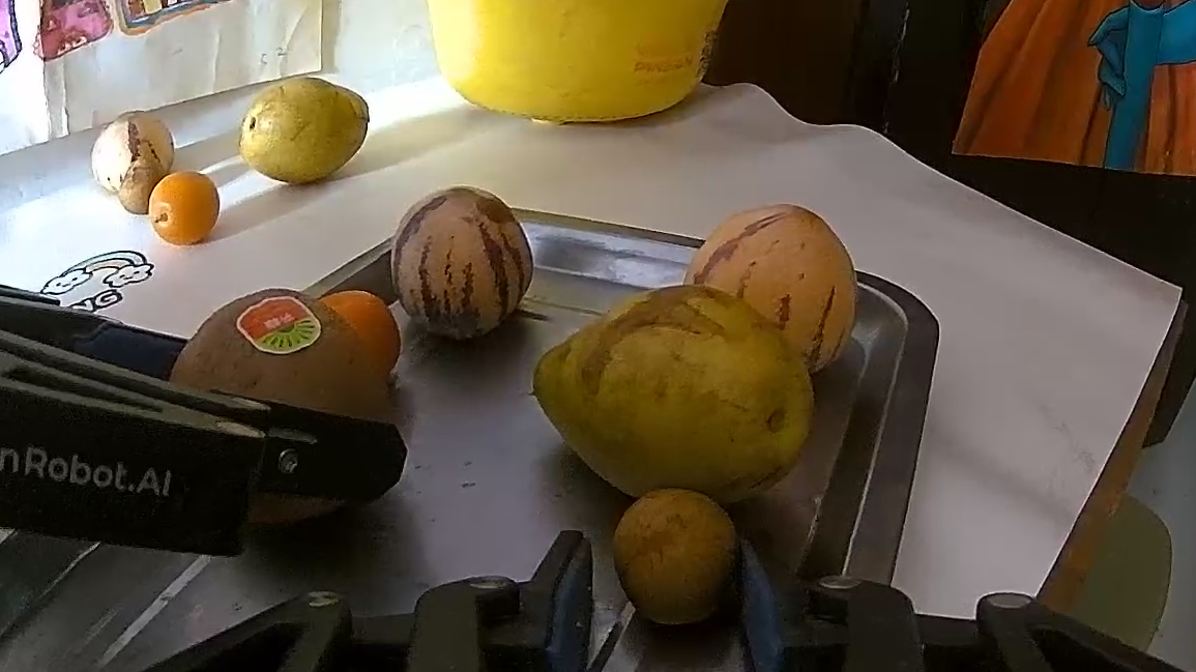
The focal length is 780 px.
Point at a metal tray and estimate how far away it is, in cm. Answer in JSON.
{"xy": [45, 621], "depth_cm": 13.8}
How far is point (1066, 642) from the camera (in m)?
0.077
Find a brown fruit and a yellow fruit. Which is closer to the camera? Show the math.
Brown fruit: at (459, 247), depth ≈ 23.3 cm
Yellow fruit: at (781, 257), depth ≈ 20.8 cm
Compare the depths: 20.8 < 23.3
Answer: yellow fruit
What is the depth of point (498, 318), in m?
0.247
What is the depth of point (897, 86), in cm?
68.4
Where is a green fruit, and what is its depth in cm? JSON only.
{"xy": [303, 130], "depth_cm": 32.2}
